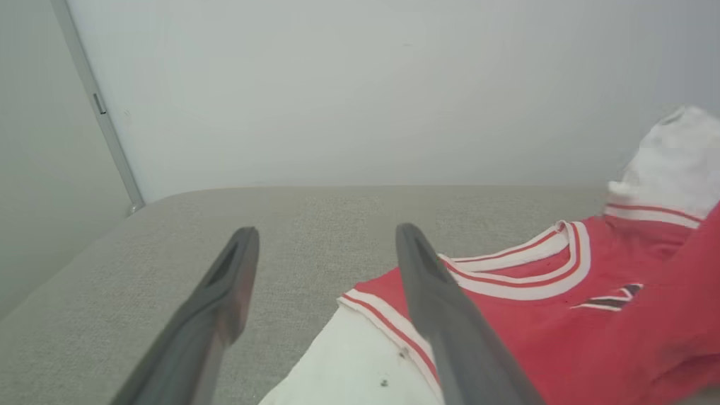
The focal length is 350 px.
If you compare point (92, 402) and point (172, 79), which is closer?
point (92, 402)

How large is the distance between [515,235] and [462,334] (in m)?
0.299

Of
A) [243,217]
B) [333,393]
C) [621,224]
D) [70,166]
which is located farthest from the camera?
[70,166]

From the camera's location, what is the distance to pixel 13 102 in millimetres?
469

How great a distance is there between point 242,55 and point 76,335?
476 millimetres

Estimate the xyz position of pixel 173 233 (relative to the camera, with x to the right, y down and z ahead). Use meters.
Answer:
(-0.215, 0.035, 0.388)

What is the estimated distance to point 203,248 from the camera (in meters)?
0.351

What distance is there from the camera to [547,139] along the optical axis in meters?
0.590

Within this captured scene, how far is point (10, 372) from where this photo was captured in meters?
0.230

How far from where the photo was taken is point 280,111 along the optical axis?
0.614 m

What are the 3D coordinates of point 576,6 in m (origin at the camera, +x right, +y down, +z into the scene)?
(0.309, -0.281, 0.500)

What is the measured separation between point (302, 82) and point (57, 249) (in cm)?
49.7

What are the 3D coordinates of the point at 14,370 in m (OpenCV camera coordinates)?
(-0.259, 0.126, 0.231)

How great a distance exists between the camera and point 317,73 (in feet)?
1.897

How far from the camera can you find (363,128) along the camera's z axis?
613 millimetres

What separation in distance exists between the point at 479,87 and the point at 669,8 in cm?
27.5

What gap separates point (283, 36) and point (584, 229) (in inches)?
19.61

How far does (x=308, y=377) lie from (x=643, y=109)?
642 mm

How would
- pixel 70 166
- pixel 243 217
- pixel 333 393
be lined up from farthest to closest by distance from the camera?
1. pixel 70 166
2. pixel 243 217
3. pixel 333 393

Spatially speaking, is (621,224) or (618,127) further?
(618,127)

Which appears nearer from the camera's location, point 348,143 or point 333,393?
point 333,393

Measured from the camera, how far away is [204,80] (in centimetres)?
60.1

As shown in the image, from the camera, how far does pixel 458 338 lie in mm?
68
